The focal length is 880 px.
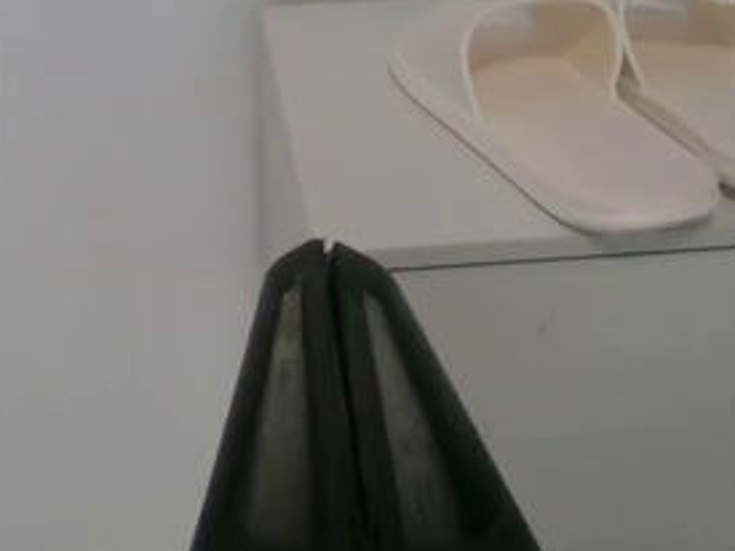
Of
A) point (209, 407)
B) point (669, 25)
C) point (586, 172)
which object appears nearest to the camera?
point (586, 172)

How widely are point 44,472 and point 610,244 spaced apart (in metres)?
0.516

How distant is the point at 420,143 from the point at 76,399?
39.3 cm

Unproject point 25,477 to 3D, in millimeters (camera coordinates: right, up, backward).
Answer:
(-273, -161, -660)

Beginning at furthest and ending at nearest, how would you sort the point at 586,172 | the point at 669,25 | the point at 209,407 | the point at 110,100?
the point at 209,407, the point at 110,100, the point at 669,25, the point at 586,172

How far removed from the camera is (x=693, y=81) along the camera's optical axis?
37.5 centimetres

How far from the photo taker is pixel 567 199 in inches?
11.84

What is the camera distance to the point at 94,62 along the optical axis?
49.7cm

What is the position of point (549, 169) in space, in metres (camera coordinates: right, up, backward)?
(0.062, 0.037, -0.314)

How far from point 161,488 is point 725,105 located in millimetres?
514

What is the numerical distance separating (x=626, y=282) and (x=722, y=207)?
1.69 inches

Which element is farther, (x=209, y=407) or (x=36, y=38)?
(x=209, y=407)

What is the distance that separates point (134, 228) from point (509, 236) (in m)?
0.330

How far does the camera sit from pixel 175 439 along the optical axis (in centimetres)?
66.4

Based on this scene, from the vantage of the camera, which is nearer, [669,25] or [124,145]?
[669,25]

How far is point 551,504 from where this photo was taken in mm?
386

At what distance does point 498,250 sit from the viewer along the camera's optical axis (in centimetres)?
29.6

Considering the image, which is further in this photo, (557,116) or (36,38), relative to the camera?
(36,38)

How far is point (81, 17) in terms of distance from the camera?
481mm

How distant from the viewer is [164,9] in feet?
1.606

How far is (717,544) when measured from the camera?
1.427 ft

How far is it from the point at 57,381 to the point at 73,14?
0.881 ft

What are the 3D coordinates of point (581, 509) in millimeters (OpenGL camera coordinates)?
(93, -103, -394)
